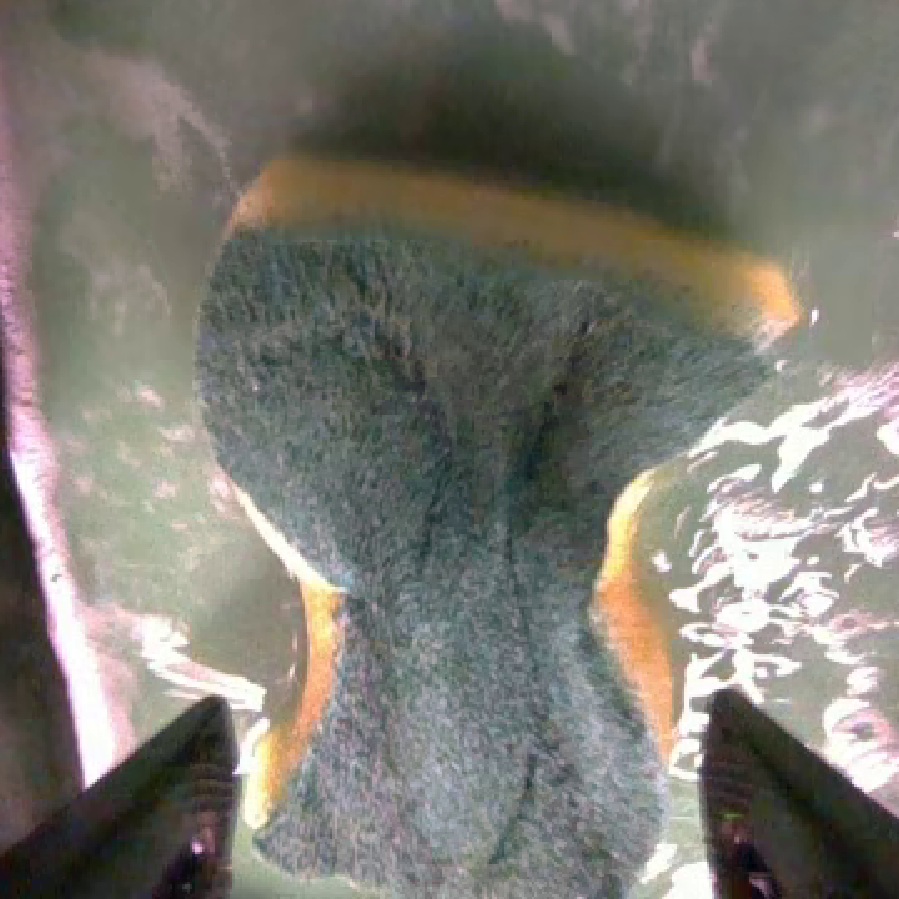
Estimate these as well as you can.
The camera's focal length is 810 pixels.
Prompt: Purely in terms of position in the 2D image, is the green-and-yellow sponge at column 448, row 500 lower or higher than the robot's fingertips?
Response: higher

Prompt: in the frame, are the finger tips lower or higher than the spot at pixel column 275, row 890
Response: higher

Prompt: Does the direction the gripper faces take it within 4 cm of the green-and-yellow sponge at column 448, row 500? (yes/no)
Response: yes

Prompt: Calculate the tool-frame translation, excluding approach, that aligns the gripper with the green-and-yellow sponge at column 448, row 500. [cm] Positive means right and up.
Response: (-0.3, 2.7)

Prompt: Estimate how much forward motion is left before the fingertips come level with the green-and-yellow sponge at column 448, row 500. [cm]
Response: 0.9

